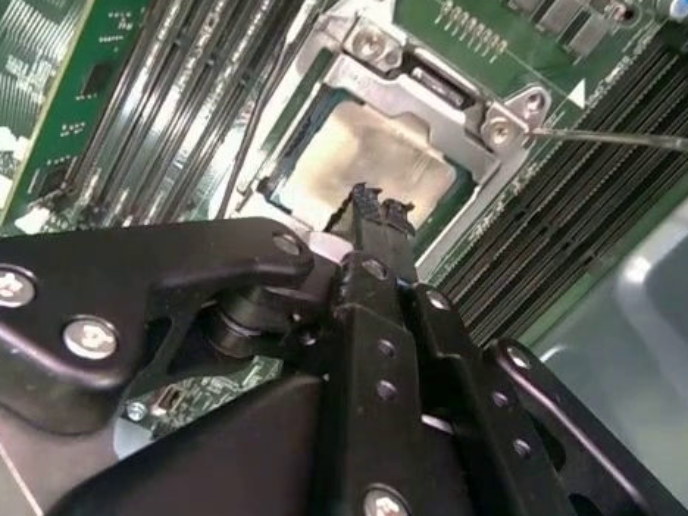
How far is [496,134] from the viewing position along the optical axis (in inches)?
6.82

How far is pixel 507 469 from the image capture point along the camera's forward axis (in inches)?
3.07

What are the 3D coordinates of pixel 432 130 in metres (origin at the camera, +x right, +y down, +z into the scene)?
(0.026, -0.037, 0.171)

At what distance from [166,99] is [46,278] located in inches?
4.26

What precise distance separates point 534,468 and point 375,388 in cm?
2.5

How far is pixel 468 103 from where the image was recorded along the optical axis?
0.171 meters

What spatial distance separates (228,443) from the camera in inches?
2.70

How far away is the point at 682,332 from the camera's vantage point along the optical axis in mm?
172

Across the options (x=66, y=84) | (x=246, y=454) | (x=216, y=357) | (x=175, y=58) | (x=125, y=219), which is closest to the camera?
(x=246, y=454)

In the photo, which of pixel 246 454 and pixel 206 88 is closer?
pixel 246 454

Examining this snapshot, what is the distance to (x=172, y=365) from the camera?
99 mm

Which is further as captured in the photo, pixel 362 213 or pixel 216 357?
pixel 362 213

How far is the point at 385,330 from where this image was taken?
0.324ft

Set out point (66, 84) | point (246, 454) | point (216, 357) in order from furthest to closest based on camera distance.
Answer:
point (66, 84) → point (216, 357) → point (246, 454)

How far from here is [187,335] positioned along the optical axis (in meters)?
0.104

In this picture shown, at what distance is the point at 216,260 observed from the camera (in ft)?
0.319

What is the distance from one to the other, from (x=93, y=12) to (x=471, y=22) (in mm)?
97

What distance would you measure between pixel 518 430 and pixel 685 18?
0.130 metres

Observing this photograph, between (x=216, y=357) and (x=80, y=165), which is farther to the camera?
(x=80, y=165)

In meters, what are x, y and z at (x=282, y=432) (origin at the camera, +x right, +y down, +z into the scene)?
(-0.008, 0.022, 0.075)

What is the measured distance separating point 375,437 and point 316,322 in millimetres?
44

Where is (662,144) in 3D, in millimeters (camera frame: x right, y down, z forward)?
(69, -25, 128)

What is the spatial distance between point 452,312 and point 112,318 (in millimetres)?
75
